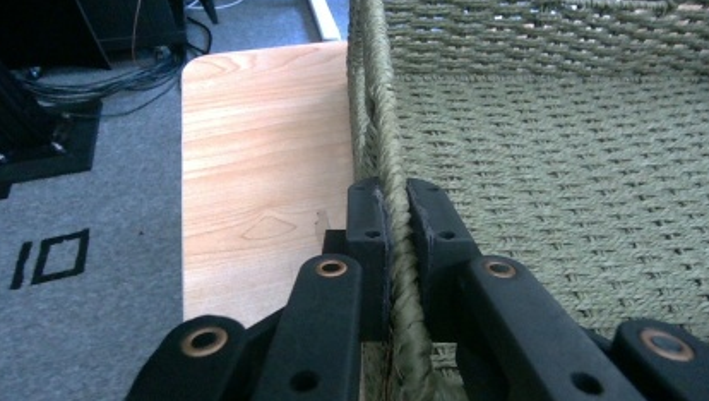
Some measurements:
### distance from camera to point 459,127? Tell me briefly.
10 inches or so.

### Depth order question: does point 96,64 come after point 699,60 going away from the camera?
yes

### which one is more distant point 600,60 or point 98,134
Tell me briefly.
Looks like point 98,134.

